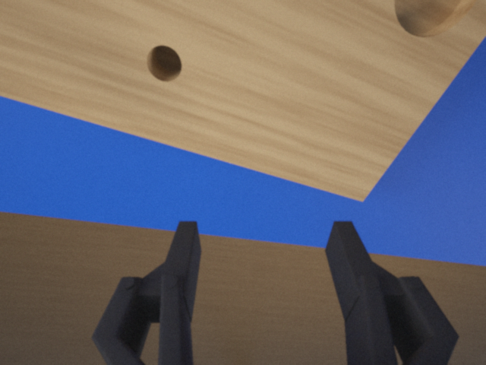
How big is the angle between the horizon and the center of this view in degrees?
About 56°

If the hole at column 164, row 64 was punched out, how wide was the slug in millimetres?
About 16 mm

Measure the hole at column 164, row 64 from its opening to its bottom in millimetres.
About 23 mm

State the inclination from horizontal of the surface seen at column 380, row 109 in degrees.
About 0°

